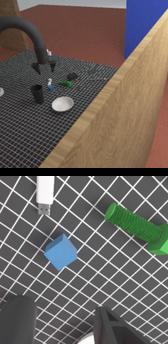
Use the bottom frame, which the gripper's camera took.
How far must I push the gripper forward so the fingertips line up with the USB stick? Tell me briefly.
11.0 cm in the pointing direction.
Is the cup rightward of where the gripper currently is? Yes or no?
No.
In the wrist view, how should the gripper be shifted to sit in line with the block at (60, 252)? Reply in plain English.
Needs 0.6 cm to the right and 0.2 cm up to point at the block at (60, 252).
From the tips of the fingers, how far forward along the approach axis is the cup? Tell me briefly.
Looks like 6.6 cm.
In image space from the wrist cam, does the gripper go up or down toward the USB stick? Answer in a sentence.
It has to go up to point at the USB stick.
